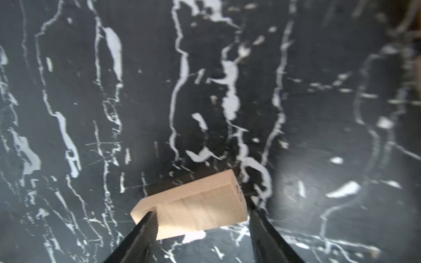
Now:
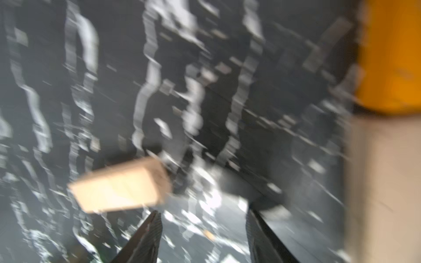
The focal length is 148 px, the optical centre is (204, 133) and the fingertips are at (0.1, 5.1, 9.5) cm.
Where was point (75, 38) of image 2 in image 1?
[99, 50]
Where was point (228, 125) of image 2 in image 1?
[275, 102]
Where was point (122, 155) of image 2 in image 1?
[158, 162]
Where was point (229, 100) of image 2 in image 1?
[273, 74]
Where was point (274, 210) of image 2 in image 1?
[344, 189]
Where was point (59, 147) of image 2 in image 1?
[90, 169]
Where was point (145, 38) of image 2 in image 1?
[176, 33]
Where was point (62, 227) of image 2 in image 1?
[96, 258]
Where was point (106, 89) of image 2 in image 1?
[137, 95]
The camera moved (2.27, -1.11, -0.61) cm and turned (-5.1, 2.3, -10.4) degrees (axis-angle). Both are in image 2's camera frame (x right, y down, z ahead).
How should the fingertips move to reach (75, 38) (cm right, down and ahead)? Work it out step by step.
Match in image 1: (99, 50)
Lens distortion: small
With the camera's turn undone = (99, 50) rotated by (5.1, -2.3, 10.4) degrees = (102, 9)
Shift in y = 9 - 38 = -29 px
Pixels from centre = 9 - 133 = -124 px
Depth = (focal length * move down - pixels from centre * move ahead) / shift = (148 * (-1.11) - (-124) * (-0.61)) / (-29) = (-164.28 - 75.64) / (-29) = -239.92 / (-29) = 8.3 cm
Right of the camera ~ -7.2 cm
Down from the camera ~ -5.0 cm
From the fingertips = (right, down, depth) - fingertips = (-7.2, -5.0, 8.3) - (0.1, 5.1, 9.5) = (-7.3, -10.1, -1.2) cm
Between the fingers? no
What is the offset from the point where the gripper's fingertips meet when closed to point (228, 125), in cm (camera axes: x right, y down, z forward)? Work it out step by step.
Match in image 1: (275, 102)
Lens distortion: small
With the camera's turn undone = (275, 102) rotated by (5.1, -2.3, 10.4) degrees = (275, 102)
Shift in x = 275 - 228 = 47 px
Pixels from centre = 275 - 204 = 71 px
Depth = (focal length * move right - pixels from centre * move ahead) / shift = (148 * 2.27 - 71 * (-0.61)) / 47 = (335.96 - (-43.31)) / 47 = 379.27 / 47 = 8.1 cm
Right of the camera = (x - centre x) * depth / focal length = (228 - 204) * 8.1 / 148 = 1.3 cm
Down from the camera = (y - centre y) * depth / focal length = (125 - 133) * 8.1 / 148 = -0.4 cm
From the fingertips = (right, down, depth) - fingertips = (1.3, -0.4, 8.1) - (0.1, 5.1, 9.5) = (1.2, -5.5, -1.4) cm
Between the fingers? no
